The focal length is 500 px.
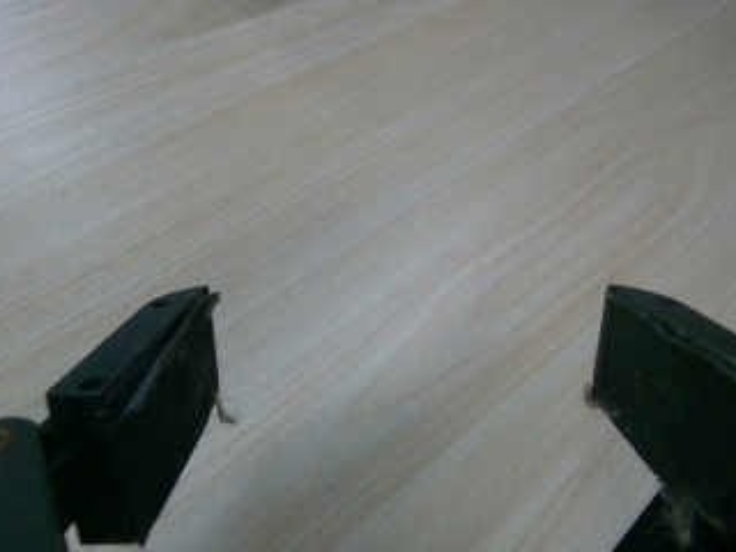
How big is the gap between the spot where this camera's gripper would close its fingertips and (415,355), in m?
0.037

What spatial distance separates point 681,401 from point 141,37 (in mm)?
230

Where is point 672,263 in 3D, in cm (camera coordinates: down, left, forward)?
(-0.4, -10.7, 17.4)

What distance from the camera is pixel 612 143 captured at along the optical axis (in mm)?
203

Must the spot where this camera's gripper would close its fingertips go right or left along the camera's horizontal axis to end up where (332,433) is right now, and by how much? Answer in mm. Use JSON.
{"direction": "left", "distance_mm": 19}

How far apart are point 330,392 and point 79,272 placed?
0.277ft

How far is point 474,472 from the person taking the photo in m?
0.131

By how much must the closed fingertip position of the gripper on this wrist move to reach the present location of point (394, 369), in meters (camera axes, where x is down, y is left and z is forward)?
(0.019, 0.002, 0.030)

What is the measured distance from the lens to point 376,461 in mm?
130

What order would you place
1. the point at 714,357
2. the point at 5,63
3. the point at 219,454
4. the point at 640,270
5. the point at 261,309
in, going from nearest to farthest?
the point at 714,357, the point at 219,454, the point at 261,309, the point at 640,270, the point at 5,63

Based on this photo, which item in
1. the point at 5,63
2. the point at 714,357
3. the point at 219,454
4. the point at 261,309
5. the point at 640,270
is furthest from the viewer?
the point at 5,63

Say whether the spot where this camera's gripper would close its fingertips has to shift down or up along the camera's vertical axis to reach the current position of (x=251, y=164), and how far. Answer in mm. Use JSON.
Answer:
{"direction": "up", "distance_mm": 48}

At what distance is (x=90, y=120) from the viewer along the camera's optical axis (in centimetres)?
18.3

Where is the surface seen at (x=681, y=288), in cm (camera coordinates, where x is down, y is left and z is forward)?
(0.4, -10.6, 16.8)

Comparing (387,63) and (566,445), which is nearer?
(566,445)

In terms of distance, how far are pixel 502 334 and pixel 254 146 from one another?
0.362 feet

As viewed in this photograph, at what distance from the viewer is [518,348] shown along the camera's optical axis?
151mm

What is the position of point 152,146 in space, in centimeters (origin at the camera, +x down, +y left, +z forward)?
(-4.7, 7.7, 17.9)

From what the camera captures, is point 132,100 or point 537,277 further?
point 132,100

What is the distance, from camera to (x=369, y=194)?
0.579ft

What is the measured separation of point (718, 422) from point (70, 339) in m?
0.150

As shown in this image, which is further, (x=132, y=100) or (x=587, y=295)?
(x=132, y=100)

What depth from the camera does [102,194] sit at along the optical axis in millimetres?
166

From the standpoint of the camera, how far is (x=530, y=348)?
15.1 centimetres

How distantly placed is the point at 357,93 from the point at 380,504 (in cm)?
15.4

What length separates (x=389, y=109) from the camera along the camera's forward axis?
0.201 metres

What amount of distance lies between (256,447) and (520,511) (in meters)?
0.070
